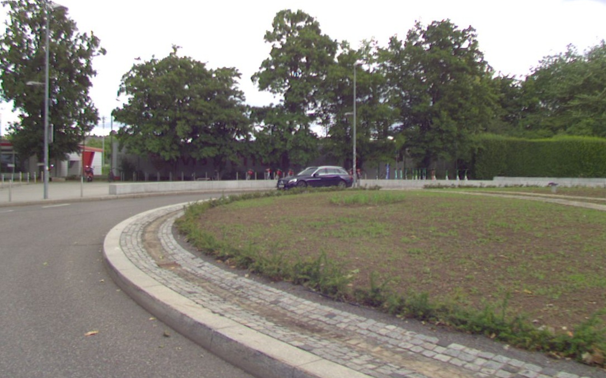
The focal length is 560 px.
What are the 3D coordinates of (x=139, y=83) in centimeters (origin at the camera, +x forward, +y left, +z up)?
(4576, 1369, 860)

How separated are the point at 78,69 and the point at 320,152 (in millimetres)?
22969

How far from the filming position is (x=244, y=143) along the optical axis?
48496 mm

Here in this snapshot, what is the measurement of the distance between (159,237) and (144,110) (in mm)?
38302

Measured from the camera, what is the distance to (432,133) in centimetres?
4869

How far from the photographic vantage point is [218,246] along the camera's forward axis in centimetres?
829

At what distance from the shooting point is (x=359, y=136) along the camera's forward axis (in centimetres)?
4750

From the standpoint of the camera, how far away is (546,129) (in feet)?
194

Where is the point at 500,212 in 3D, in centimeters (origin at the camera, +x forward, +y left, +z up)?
(1146, -393, -44)

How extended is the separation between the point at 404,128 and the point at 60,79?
3074 centimetres

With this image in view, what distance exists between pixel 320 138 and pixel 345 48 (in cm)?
923

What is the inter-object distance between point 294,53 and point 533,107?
28.6m

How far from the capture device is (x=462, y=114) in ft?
162

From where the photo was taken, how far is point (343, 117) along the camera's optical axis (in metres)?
48.4

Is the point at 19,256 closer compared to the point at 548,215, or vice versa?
the point at 19,256

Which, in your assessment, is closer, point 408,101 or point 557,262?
point 557,262

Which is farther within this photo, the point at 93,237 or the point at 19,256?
the point at 93,237

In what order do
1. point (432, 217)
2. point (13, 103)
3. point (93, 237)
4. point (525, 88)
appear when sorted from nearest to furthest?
point (432, 217) → point (93, 237) → point (13, 103) → point (525, 88)

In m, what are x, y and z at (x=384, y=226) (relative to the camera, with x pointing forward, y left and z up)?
(10.07, -1.43, -0.64)

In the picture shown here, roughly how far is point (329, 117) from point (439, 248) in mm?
43041

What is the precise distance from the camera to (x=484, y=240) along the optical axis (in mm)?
8083

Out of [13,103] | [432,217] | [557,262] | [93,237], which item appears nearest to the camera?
[557,262]

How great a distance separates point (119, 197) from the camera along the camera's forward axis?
2706 cm
